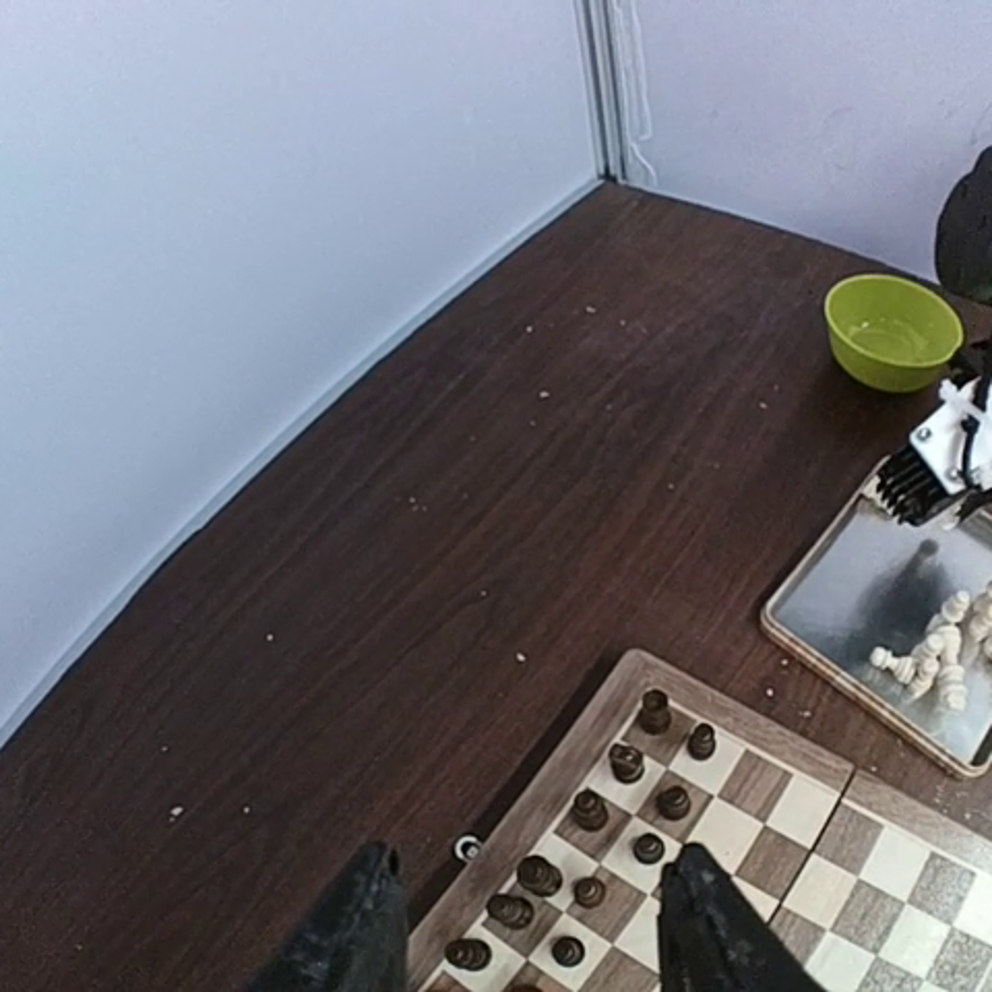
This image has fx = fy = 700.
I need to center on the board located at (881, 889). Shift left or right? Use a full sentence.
In this image, the board located at (881, 889) sits on the gripper's right.
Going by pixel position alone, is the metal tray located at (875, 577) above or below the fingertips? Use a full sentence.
In the frame, the metal tray located at (875, 577) is above the fingertips.
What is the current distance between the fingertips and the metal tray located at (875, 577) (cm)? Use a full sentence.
Measured at the fingertips, my distance to the metal tray located at (875, 577) is 38.8 centimeters.
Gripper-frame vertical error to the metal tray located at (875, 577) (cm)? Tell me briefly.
You'd move 11.7 centimeters down.
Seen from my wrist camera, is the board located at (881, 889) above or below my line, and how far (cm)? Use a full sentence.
Seen from the wrist camera, the board located at (881, 889) sits off the gripper axis vertically, at 19.8 centimeters down.
